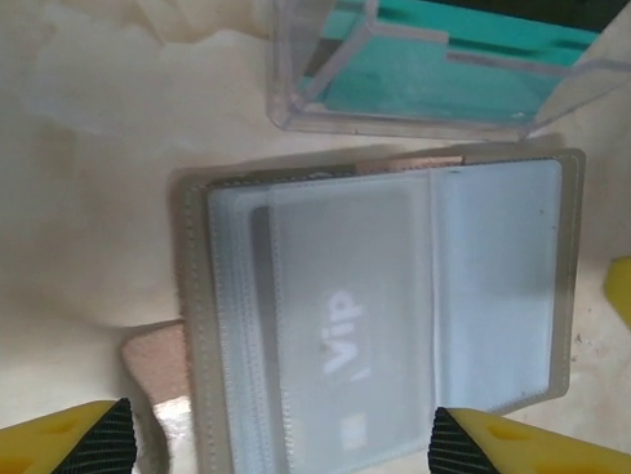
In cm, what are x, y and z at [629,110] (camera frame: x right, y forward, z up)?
(13.7, 23.2, 5.5)

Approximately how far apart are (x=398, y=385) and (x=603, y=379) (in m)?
0.13

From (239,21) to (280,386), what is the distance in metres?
0.11

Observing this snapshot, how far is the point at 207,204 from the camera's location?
141mm

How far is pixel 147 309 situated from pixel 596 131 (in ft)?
0.65

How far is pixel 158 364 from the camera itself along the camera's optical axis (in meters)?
0.14

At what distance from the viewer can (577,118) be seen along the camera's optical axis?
216mm

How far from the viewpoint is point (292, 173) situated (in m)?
0.16

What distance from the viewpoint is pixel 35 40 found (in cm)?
11.9

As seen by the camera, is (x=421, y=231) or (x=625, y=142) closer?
(x=421, y=231)

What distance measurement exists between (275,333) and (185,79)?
7.6 cm

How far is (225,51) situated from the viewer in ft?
0.47

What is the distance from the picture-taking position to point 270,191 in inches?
5.64

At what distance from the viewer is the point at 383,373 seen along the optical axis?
169 millimetres

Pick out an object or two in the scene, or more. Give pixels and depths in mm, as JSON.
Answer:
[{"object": "grey credit card", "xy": [345, 344], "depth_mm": 160}, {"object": "card holder", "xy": [519, 252], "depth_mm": 198}]

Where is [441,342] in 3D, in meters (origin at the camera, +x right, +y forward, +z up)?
(0.044, 0.181, -0.037)

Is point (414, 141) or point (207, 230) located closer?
point (207, 230)

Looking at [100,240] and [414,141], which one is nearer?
[100,240]
